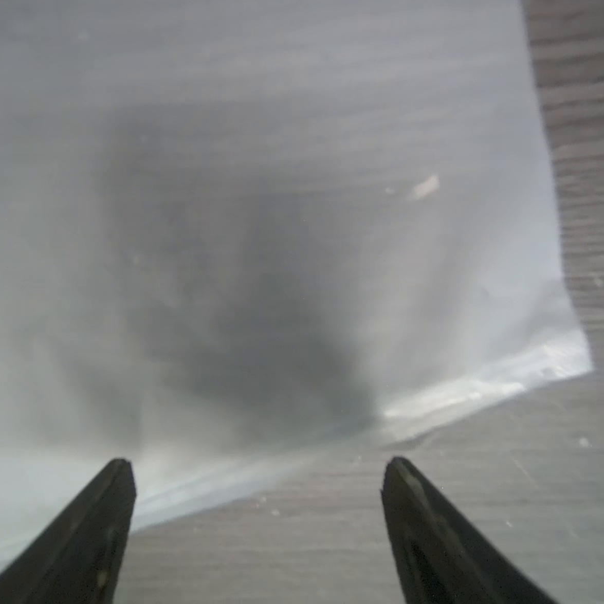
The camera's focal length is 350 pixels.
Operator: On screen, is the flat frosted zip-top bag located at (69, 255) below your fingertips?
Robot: No.
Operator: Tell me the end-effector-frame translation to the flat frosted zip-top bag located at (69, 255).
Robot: 1.8 inches to the left, 2.2 inches up and 0.7 inches forward in the hand's frame.
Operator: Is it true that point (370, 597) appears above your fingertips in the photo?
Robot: No.
